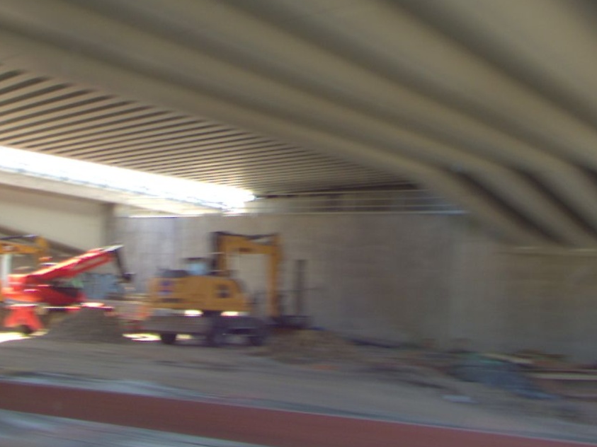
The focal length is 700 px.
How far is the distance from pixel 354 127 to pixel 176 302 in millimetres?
10739

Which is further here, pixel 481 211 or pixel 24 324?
pixel 24 324

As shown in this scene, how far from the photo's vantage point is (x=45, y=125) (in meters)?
22.0

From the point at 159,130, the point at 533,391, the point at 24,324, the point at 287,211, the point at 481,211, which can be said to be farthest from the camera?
the point at 287,211

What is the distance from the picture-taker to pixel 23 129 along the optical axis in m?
23.0

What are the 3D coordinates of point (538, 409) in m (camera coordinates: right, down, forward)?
(5.29, 4.03, 16.27)

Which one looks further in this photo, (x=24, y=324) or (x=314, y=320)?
(x=314, y=320)

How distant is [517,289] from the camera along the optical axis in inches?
1130

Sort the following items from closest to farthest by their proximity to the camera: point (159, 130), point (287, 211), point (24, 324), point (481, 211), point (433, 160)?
point (433, 160)
point (159, 130)
point (481, 211)
point (24, 324)
point (287, 211)

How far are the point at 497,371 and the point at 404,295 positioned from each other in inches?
384

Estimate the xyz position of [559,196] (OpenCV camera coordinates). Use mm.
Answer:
(8757, -814, 25432)

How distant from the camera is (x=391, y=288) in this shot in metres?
30.7

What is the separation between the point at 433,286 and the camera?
98.3 feet

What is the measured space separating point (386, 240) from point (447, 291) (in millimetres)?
3290

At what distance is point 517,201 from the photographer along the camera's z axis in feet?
75.5

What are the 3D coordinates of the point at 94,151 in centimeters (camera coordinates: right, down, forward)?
(-790, -273, 2635)

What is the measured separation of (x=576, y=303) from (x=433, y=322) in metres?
5.30

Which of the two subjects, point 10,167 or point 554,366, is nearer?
point 554,366

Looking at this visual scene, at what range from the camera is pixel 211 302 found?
2354 centimetres

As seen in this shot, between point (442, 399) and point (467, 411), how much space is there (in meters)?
1.17

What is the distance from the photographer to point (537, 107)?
47.6ft

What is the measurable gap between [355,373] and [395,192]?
590 inches

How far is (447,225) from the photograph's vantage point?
98.5 feet
